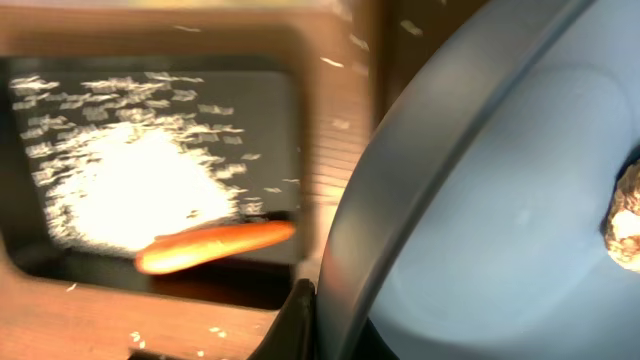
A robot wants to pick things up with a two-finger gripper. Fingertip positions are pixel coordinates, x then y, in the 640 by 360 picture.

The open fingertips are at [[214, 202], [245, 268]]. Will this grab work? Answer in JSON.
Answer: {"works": true}

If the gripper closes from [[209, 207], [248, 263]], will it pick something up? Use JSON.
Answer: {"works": true}

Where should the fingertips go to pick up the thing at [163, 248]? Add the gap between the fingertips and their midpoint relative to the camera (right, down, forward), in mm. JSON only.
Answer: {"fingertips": [[208, 214], [227, 262]], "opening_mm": 46, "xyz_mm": [-90, 50, 278]}

